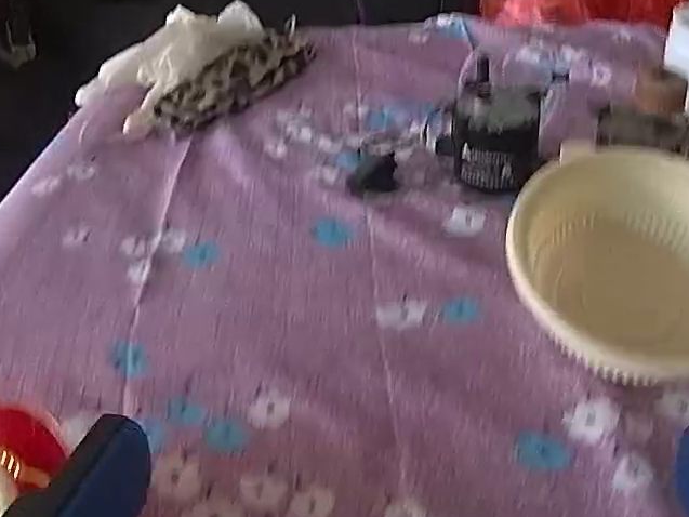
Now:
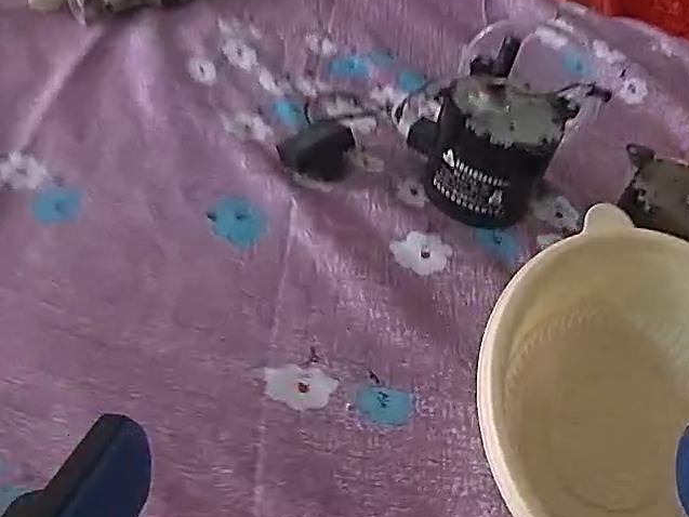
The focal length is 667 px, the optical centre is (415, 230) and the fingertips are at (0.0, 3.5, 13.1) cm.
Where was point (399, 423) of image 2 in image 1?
[473, 319]
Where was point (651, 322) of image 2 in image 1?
[630, 212]
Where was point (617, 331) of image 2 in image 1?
[608, 224]
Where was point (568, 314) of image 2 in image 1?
[570, 221]
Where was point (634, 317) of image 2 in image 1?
[616, 212]
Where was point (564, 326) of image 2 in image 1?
[571, 229]
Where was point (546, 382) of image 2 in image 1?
[573, 270]
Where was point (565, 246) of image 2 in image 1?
[545, 175]
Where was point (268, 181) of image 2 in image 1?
[346, 204]
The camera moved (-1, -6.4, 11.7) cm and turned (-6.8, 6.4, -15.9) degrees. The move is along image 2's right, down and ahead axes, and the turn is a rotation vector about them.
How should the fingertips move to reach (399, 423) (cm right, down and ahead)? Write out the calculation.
Match in image 1: (473, 319)
Lens distortion: small
With the camera's turn undone = (473, 319) rotated by (6.8, -6.4, 15.9) degrees = (384, 242)
Shift in y = 242 − 423 = -181 px
Pixels from centre = 242 − 230 = 12 px
Depth = (focal length × move down − pixels from centre × move ahead) ÷ shift = (667 × (-6.4) − 12 × 11.7) ÷ (-181) = (-4268.8 − 140.4) ÷ (-181) = -4409.2 ÷ (-181) = 24.4 cm
Right of the camera ≈ -0.6 cm
Down from the camera ≈ 7.3 cm
From the fingertips = (right, down, depth) − fingertips = (-0.6, 7.3, 24.4) − (0.0, 3.5, 13.1) = (-0.6, 3.8, 11.3) cm
Between the fingers? no
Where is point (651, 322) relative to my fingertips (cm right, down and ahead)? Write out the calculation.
Match in image 1: (630, 212)
Lens distortion: small
With the camera's turn undone = (630, 212) rotated by (6.8, -6.4, 15.9) degrees = (560, 183)
Shift in y = 183 − 322 = -139 px
Pixels from centre = 183 − 230 = -47 px
Depth = (focal length × move down − pixels from centre × move ahead) ÷ shift = (667 × (-6.4) − (-47) × 11.7) ÷ (-139) = (-4268.8 − (-549.9)) ÷ (-139) = -3718.9 ÷ (-139) = 26.8 cm
Right of the camera ≈ 10.0 cm
Down from the camera ≈ 3.9 cm
From the fingertips = (right, down, depth) − fingertips = (10.0, 3.9, 26.8) − (0.0, 3.5, 13.1) = (10.0, 0.4, 13.7) cm
Between the fingers? no
